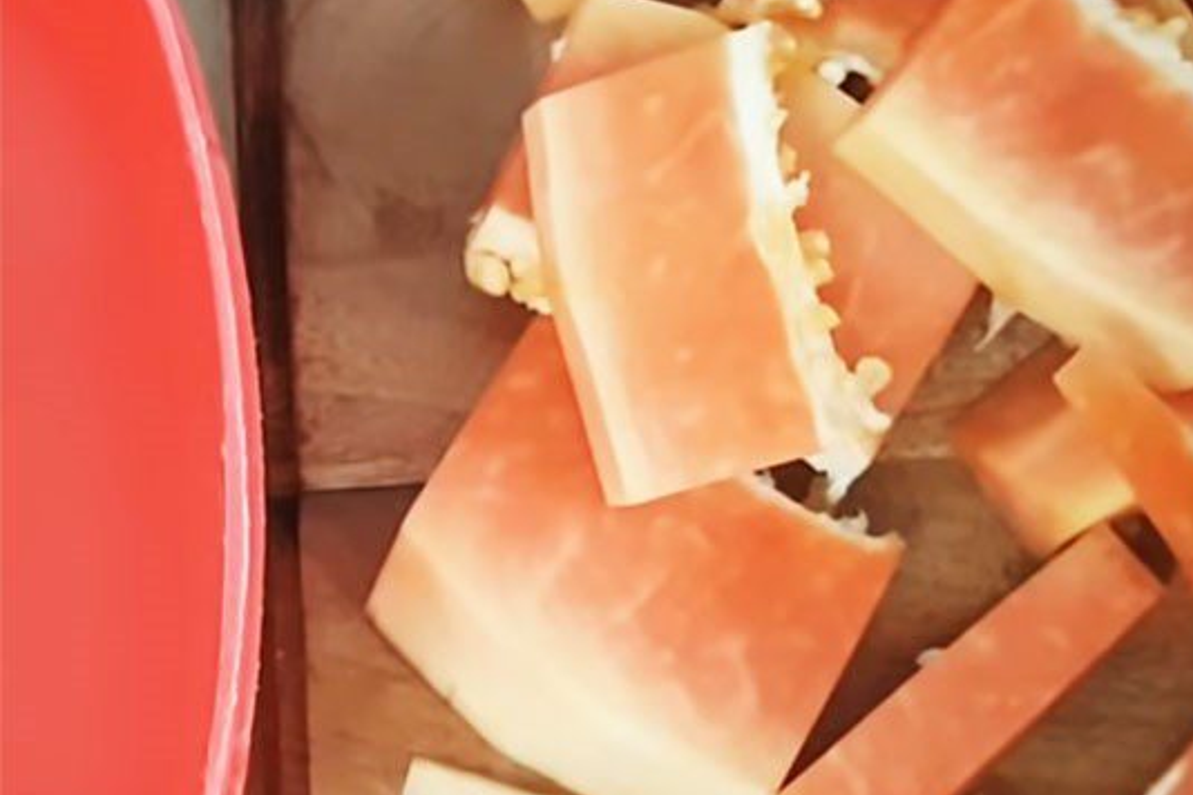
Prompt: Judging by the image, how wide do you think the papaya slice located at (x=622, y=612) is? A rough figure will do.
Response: 8 centimetres

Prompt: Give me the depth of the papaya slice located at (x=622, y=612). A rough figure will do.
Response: 73 centimetres

